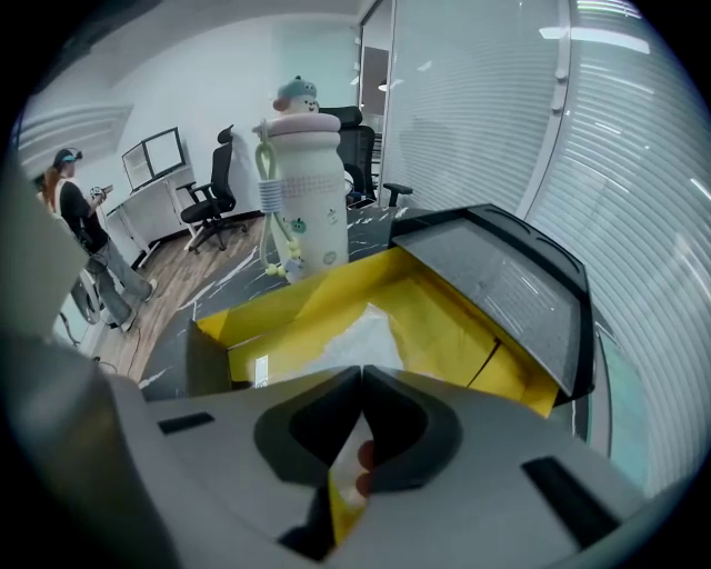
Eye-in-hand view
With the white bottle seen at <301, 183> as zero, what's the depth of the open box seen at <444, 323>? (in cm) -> 4.7 centimetres.
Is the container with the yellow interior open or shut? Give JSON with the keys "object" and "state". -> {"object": "container with yellow interior", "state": "open"}
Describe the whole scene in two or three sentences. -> A wide fisheye view from a gripper looks across a dark marbled table in an office. On the table are a pale bottle with a cartoon figure on its lid and a box with a yellow interior. Behind it are black office chairs, a desk with screens, a person standing on the left, and glass walls with blinds on the right.
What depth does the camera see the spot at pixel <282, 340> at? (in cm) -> 13.9 centimetres.
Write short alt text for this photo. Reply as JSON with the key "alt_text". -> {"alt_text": "Fisheye gripper view of a dark marbled table in an office, holding a yellow-lined box and a pale bottle with a cartoon topper."}
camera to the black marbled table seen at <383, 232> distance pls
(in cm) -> 29.8 centimetres.
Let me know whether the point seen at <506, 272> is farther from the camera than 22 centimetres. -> No.
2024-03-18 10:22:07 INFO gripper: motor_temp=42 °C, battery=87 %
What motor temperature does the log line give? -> 42 °C
